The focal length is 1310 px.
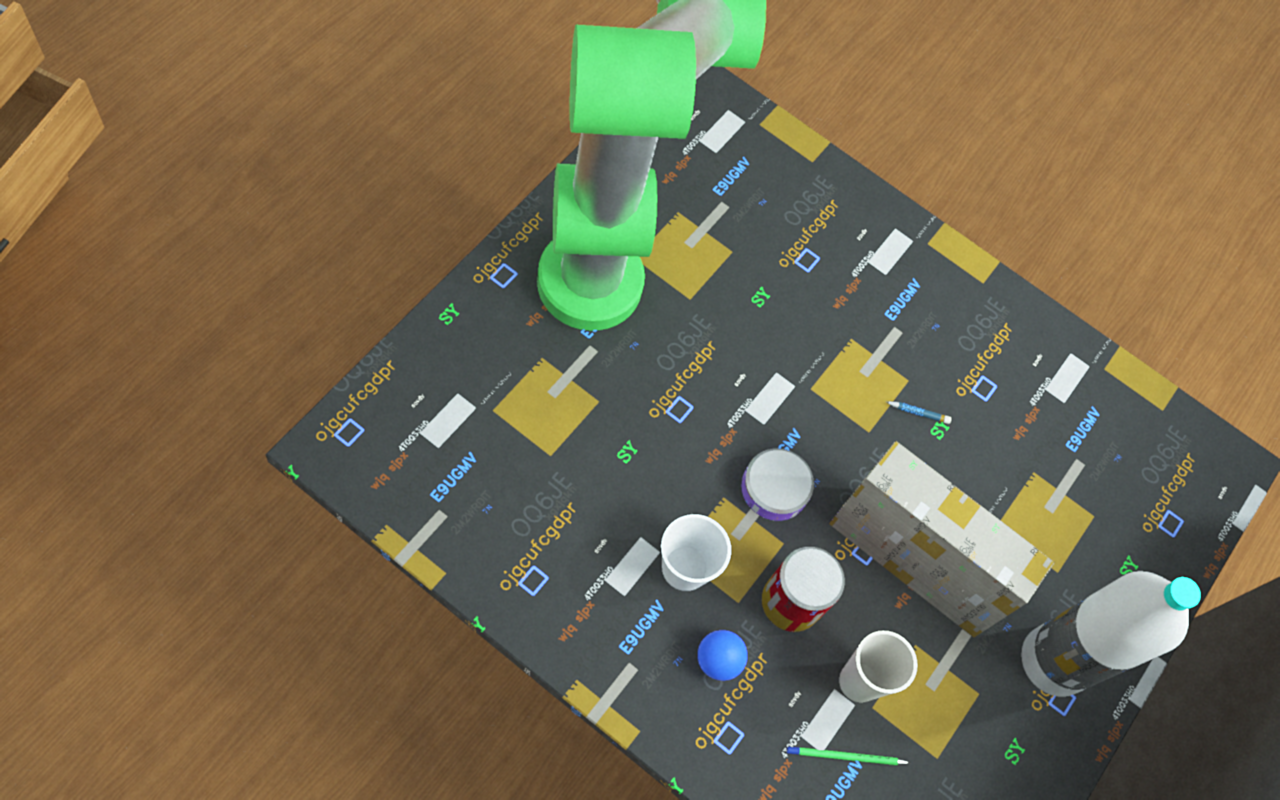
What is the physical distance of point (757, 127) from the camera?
184.6cm

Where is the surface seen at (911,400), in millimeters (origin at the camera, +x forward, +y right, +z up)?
(1703, 354, -1)

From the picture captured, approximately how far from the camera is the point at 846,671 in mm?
1499

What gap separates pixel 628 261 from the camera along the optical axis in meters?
1.693

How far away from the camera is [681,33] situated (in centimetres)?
126.9

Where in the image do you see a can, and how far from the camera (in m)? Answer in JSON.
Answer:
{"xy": [777, 484], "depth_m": 1.594}

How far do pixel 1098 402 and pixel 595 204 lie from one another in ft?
2.462

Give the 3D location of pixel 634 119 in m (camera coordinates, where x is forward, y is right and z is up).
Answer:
(1.264, -0.005, 0.272)

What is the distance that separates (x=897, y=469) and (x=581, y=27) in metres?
0.601

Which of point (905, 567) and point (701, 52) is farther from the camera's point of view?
point (905, 567)

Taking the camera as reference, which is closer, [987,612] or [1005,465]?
[987,612]

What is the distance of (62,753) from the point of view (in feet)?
6.463

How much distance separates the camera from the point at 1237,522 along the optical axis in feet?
5.547

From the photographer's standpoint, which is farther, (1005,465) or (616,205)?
(1005,465)

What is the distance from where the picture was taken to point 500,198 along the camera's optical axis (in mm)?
2453

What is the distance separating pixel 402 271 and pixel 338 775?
0.887 meters

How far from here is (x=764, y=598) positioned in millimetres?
1550

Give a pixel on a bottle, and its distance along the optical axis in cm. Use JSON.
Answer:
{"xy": [1109, 632], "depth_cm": 137.4}

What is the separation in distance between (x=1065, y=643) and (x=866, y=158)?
4.454ft
